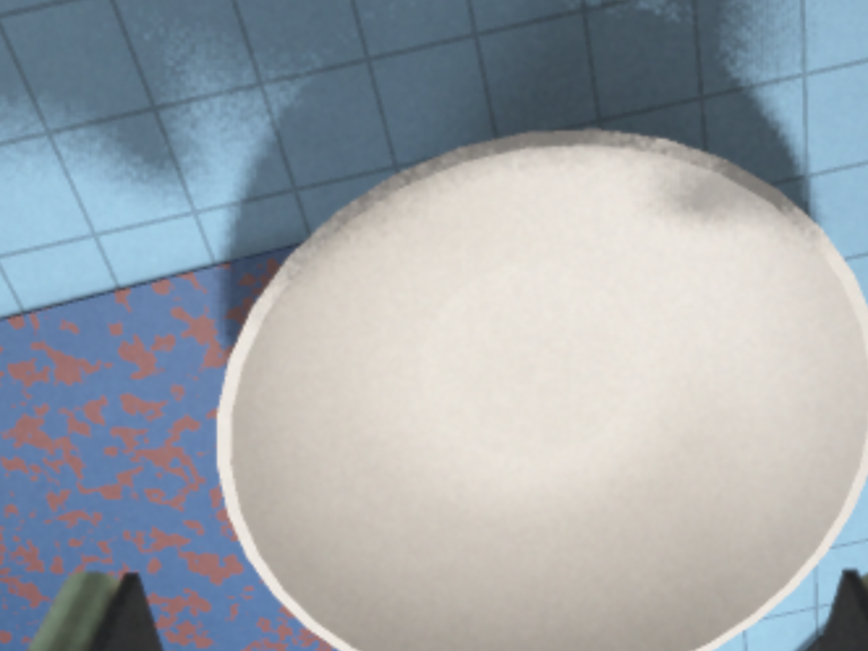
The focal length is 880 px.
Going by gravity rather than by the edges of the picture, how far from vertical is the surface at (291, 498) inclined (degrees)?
25 degrees
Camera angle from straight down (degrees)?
25 degrees
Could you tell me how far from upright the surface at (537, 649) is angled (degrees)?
20 degrees
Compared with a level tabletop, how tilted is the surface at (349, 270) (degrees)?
54 degrees
